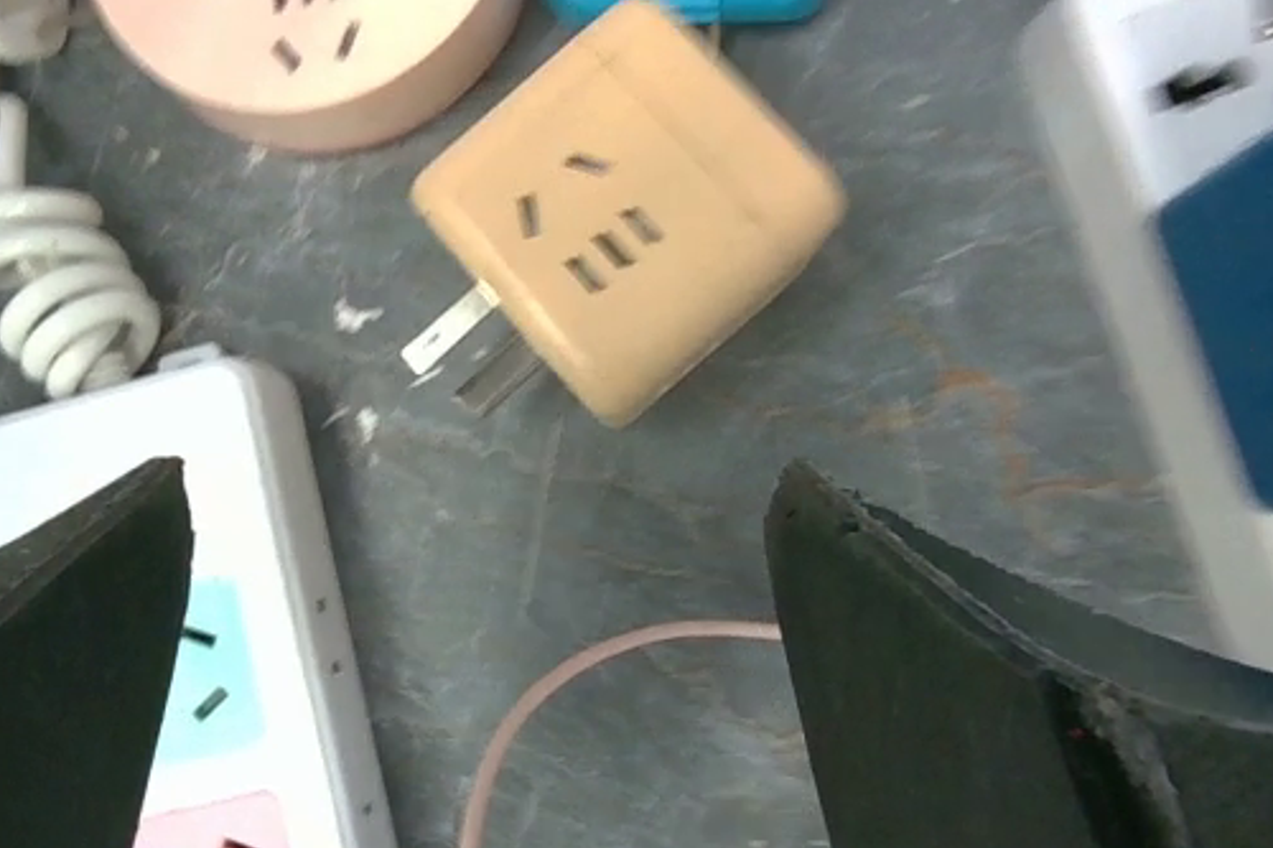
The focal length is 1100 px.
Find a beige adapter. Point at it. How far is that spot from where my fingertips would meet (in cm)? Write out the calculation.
Where the fingertips would meet: pixel (479, 479), depth ≈ 15.0 cm
Beige adapter: pixel (635, 204), depth ≈ 19.0 cm
Forward = object depth - fingertip depth = 19.0 - 15.0 = 4.0 cm
Right of the fingertips ≈ 2.6 cm
Down from the fingertips ≈ -4.3 cm
Straight-line distance = sqrt(forward^2 + right^2 + down^2) = sqrt(4.0^2 + 2.6^2 + (-4.3)^2) = 6.4 cm
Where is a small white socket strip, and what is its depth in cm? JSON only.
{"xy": [1213, 26], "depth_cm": 20.6}
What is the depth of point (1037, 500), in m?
0.23
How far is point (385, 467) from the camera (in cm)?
24.8
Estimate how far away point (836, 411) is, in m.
0.24
